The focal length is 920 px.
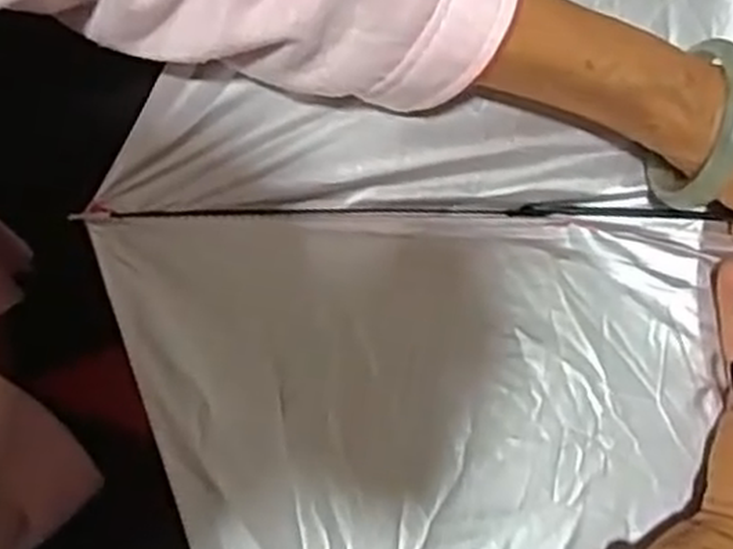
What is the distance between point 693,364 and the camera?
1.275 feet

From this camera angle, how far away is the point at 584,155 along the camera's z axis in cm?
39.2

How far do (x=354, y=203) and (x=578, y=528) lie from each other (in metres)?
0.156

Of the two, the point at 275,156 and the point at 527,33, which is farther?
the point at 275,156

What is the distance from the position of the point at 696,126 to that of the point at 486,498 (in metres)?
0.164

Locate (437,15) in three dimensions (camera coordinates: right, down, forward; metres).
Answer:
(0.024, -0.087, 0.304)

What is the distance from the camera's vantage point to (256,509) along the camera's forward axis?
0.343 metres

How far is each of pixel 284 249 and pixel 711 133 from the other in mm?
170

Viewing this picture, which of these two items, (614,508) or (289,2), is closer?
(289,2)

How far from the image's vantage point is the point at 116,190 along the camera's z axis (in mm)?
339

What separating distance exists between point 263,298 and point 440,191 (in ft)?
0.280

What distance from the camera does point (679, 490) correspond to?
376mm

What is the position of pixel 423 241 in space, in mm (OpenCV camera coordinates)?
(24, -14, 381)

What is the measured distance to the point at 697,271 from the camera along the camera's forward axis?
0.389m

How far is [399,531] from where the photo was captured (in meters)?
0.362

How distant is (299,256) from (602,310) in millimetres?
130

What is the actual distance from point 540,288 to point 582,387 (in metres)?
0.044

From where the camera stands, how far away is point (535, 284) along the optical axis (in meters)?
0.388

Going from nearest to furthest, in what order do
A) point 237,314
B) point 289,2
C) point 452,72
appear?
point 289,2 < point 452,72 < point 237,314

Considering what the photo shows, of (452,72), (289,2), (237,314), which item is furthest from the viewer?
(237,314)

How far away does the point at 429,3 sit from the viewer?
30.0cm

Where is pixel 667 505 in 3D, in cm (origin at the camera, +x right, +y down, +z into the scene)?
(12.0, 9.1, 37.5)

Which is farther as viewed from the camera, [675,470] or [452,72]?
[675,470]
